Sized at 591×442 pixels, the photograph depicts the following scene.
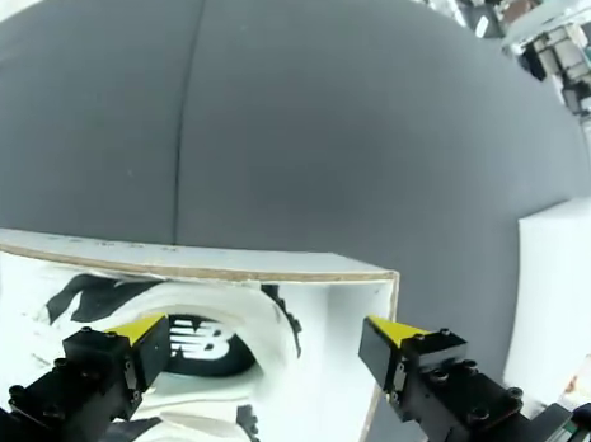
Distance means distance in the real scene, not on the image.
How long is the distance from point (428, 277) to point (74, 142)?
0.397m

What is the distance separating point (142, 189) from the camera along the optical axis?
205 mm

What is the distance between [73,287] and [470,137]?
453 millimetres

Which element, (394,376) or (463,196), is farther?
(463,196)

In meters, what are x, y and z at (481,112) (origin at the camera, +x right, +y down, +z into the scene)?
(0.276, -0.155, 0.301)

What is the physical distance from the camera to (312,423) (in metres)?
0.234

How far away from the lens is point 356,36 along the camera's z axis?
25.6 centimetres

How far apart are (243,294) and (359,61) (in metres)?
0.264

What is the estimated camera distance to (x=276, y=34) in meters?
0.234

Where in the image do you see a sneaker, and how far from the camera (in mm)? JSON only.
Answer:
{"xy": [200, 343], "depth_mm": 172}

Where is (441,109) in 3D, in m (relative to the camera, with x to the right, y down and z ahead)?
(0.186, -0.137, 0.280)

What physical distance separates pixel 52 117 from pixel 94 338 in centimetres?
26.6

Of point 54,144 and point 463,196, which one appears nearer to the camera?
point 54,144

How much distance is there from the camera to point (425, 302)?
0.883 ft

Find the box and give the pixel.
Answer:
[165,259]

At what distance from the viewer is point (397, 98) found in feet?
0.865

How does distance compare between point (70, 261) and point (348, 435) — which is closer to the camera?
point (70, 261)

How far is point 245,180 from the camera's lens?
0.226 meters

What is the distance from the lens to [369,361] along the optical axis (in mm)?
105
